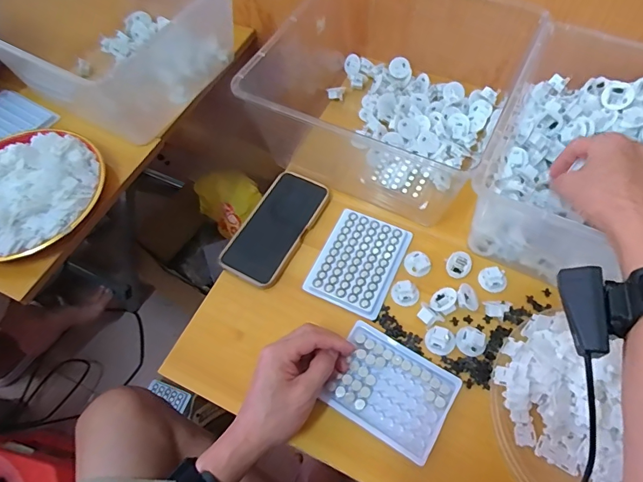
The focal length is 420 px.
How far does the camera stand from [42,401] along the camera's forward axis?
2.694ft

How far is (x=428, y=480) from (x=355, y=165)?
379 millimetres

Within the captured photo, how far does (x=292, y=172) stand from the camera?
574 millimetres

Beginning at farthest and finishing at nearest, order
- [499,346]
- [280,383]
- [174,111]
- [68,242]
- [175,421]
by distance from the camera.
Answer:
[174,111]
[175,421]
[68,242]
[499,346]
[280,383]

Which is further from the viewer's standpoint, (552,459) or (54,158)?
(54,158)

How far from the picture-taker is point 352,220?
53.8cm

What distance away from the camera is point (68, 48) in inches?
27.82

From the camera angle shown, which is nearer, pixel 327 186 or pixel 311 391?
pixel 311 391

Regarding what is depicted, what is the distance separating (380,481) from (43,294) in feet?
2.663

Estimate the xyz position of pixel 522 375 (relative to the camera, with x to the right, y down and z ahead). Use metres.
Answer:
(0.209, 0.140, 0.434)

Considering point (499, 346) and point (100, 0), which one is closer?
point (499, 346)

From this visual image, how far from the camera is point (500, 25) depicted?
564mm

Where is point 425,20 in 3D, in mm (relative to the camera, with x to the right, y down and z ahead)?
(149, -315, 597)

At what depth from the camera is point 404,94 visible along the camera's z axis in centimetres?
62.6

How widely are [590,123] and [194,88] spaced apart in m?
0.569

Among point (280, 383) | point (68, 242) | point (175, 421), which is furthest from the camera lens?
point (175, 421)

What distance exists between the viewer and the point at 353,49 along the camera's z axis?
66.9 cm

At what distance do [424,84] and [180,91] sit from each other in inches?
14.96

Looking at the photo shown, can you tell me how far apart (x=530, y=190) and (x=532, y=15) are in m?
0.230

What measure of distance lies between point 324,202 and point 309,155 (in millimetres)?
73

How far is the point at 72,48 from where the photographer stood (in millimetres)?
714

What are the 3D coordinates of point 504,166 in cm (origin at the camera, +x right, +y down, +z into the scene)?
(22.9, -9.3, 52.3)

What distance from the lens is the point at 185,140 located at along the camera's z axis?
3.645ft
